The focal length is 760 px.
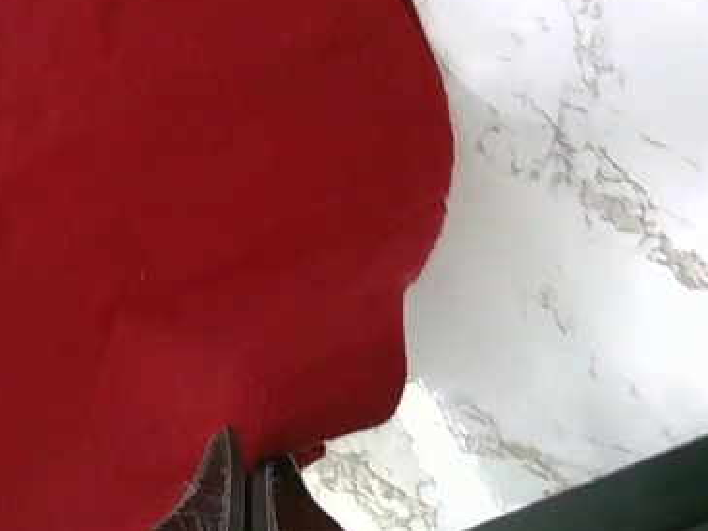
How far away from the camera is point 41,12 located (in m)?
0.360

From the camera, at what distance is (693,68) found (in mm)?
278

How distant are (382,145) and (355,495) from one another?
0.156m

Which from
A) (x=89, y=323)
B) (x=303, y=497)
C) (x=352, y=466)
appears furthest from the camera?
(x=89, y=323)

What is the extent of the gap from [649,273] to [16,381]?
316 millimetres

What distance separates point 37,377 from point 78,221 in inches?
3.61

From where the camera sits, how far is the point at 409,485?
13.09 inches

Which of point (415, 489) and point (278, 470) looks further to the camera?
point (415, 489)

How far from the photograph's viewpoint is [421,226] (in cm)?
31.4

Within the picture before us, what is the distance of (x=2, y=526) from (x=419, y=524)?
246mm

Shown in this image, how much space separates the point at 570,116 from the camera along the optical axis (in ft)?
0.963

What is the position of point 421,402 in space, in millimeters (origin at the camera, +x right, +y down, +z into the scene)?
(29, 59, 326)

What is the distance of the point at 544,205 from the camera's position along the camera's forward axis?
0.983 ft

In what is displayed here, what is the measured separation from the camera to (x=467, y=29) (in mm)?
303

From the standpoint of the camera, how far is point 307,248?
0.323 metres

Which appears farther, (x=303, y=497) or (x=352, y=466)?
(x=352, y=466)

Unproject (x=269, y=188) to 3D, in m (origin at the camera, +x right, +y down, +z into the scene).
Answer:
(-0.037, -0.033, 0.327)

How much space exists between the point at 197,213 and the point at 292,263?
53 millimetres

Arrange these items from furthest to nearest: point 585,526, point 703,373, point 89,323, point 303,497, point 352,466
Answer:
point 89,323 → point 352,466 → point 585,526 → point 703,373 → point 303,497

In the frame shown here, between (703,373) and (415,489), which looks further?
(415,489)

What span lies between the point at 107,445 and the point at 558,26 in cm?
28.0

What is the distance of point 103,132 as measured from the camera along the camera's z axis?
35.2cm

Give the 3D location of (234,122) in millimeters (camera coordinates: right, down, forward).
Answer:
(-52, -61, 330)
